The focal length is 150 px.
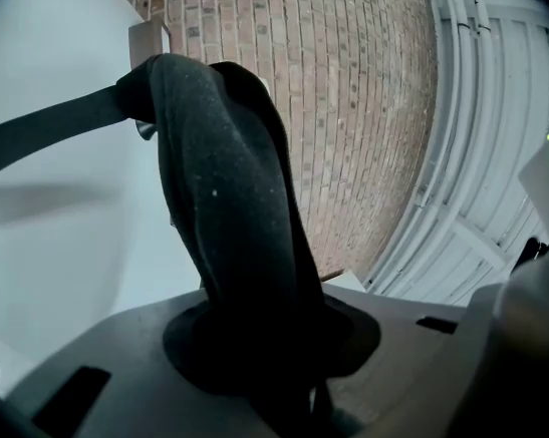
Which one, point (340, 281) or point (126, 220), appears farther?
point (340, 281)

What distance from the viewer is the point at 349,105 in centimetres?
55.5

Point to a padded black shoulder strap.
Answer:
(237, 211)

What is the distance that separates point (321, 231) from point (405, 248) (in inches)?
47.48

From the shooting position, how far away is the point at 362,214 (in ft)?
3.511

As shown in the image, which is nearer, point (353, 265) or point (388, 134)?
point (388, 134)

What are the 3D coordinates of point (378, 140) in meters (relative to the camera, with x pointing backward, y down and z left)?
(-0.719, -0.442, -0.613)

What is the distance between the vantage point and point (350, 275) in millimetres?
1456

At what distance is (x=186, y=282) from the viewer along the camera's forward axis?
1.555ft

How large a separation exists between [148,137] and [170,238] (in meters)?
0.320

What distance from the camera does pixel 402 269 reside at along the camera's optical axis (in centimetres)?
145.4

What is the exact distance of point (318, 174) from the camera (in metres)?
0.736

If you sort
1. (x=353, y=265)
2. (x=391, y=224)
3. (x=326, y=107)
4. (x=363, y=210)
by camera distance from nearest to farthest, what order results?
1. (x=326, y=107)
2. (x=363, y=210)
3. (x=391, y=224)
4. (x=353, y=265)

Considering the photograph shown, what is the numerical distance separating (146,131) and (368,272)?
2611 millimetres

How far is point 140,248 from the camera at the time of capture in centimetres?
27.4

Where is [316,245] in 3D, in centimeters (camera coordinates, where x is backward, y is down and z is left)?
(-109.3, 19.3, -30.8)

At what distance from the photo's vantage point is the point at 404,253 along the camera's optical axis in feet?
4.531

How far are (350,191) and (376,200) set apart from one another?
1.122ft
